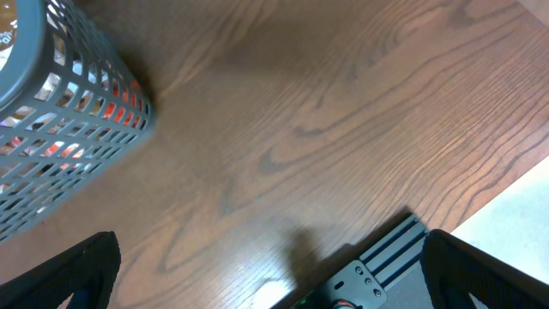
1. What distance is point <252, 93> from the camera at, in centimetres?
roughly 46.2 cm
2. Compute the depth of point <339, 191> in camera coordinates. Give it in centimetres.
roughly 43.1 cm
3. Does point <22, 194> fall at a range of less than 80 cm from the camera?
yes
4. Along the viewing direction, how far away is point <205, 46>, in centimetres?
roughly 48.0 cm
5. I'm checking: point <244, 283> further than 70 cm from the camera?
no
